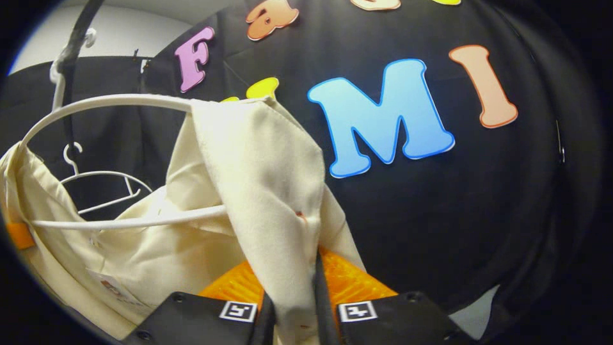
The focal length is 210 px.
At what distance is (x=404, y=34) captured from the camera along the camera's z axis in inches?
17.45

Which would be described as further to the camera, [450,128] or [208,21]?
[208,21]

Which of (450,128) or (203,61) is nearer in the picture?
(450,128)

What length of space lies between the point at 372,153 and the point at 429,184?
20.1cm

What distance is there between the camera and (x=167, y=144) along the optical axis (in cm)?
77.0

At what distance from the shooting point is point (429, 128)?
48.2cm

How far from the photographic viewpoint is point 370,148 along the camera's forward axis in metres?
0.549

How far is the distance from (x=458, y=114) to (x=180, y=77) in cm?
111.4

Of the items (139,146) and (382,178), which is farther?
(139,146)

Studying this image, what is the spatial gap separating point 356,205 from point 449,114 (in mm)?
412

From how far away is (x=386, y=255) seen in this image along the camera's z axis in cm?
59.4

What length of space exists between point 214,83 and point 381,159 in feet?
2.281

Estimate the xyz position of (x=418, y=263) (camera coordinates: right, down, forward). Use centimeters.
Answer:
(39.3, 36.3, 57.1)

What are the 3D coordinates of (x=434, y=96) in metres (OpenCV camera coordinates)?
(0.365, -0.234, 0.460)

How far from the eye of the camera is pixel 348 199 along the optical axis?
1.947 feet

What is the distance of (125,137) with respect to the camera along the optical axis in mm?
707

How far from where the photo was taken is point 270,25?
57.1 cm
